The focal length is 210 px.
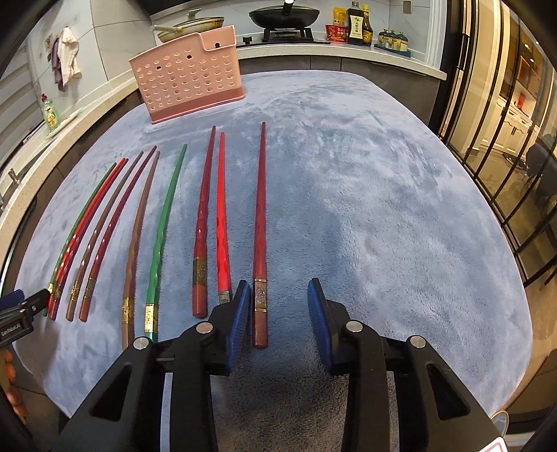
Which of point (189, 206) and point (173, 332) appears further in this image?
point (189, 206)

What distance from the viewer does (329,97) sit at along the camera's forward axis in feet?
0.980

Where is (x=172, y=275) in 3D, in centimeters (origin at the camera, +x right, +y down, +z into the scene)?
(-7.5, 2.9, 13.7)

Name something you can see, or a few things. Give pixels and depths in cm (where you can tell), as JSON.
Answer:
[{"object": "black pan", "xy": [282, 18]}, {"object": "pink perforated holder", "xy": [188, 76], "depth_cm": 26.2}, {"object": "cloth", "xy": [383, 208], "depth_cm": 15.4}]

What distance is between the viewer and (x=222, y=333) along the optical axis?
0.246ft

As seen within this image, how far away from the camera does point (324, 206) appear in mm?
158

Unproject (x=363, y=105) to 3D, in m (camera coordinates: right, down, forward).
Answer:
(0.133, -0.204, 0.279)

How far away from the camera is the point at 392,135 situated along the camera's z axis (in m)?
0.221

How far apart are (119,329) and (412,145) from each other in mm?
341

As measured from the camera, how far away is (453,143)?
0.738m

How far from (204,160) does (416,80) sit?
38.77 inches

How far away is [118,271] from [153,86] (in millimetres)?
321

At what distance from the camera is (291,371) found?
0.318 feet

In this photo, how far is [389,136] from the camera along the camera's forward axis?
0.218 m

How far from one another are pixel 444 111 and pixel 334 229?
3.840 ft

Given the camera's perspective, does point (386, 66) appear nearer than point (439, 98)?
Yes

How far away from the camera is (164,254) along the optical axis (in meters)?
0.147
